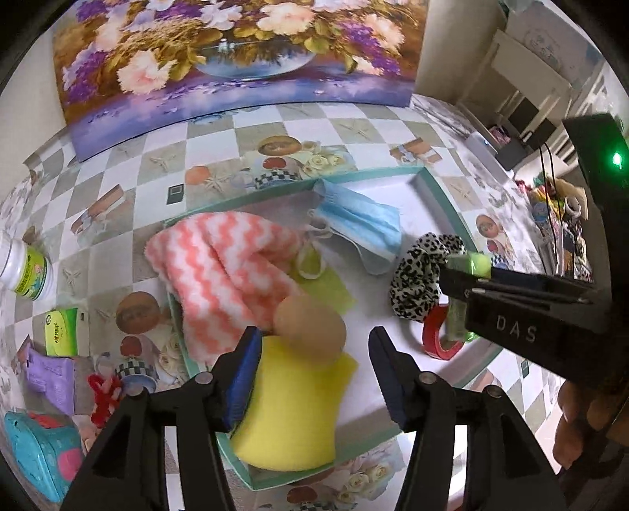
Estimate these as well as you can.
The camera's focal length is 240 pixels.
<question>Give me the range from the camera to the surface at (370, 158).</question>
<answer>Somewhere near 28.1 cm.</answer>
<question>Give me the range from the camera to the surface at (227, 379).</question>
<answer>Somewhere near 7.7 cm.</answer>
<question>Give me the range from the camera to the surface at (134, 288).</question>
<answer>Somewhere near 18.4 cm.</answer>
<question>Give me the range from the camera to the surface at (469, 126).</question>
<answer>Somewhere near 40.0 cm.</answer>
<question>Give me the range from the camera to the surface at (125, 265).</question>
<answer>Somewhere near 18.9 cm.</answer>
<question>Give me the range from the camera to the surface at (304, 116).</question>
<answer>Somewhere near 29.5 cm.</answer>
